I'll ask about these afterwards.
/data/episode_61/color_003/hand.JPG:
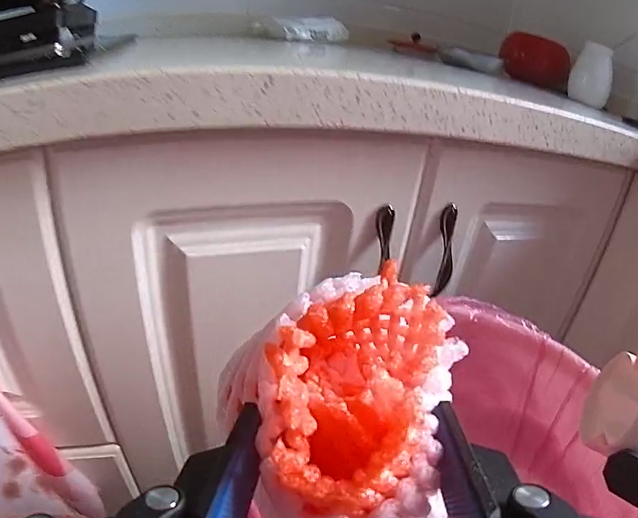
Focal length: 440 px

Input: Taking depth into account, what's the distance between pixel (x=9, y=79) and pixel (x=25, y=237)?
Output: 117 mm
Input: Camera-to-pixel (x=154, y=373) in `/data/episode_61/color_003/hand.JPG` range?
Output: 380 mm
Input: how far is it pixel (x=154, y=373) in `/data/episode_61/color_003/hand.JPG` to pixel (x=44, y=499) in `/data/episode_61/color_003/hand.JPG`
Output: 190 mm
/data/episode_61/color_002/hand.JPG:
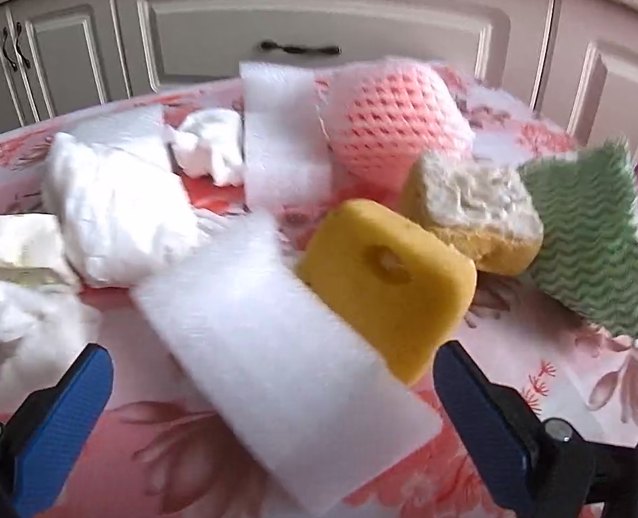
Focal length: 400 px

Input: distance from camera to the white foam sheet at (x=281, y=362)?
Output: 116 mm
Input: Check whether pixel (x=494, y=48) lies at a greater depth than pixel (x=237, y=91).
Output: Yes
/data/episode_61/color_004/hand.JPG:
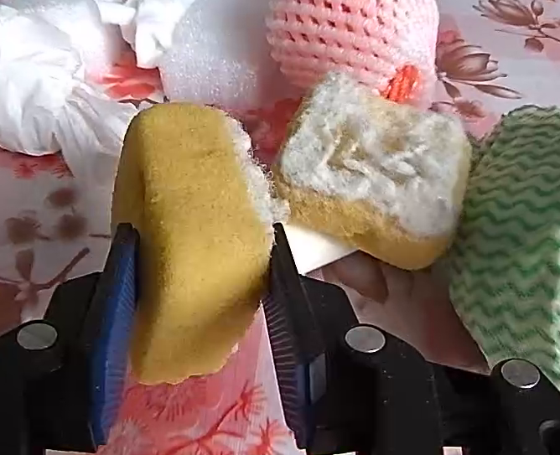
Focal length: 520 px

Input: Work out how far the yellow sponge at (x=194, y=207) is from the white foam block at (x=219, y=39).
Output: 172 mm
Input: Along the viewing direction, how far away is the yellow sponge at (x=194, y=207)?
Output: 110 mm
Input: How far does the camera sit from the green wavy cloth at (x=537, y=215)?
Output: 145 mm
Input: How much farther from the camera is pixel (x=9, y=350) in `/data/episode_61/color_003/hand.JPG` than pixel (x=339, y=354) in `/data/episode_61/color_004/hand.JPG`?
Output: 230 mm
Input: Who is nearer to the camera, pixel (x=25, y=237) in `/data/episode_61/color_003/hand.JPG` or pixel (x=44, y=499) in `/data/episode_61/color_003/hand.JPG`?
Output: Pixel (x=44, y=499) in `/data/episode_61/color_003/hand.JPG`
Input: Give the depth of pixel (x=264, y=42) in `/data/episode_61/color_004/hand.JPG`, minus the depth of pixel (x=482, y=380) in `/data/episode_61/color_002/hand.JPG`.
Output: 155 mm
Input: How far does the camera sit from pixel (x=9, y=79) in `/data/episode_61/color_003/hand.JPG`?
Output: 236 mm
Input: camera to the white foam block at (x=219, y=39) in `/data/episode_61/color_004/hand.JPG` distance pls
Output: 255 mm
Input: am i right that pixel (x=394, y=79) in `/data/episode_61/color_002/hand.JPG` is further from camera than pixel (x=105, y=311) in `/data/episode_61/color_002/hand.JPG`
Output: Yes
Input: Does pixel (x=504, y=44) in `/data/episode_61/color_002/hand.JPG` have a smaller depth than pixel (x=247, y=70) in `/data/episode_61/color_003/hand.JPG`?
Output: No
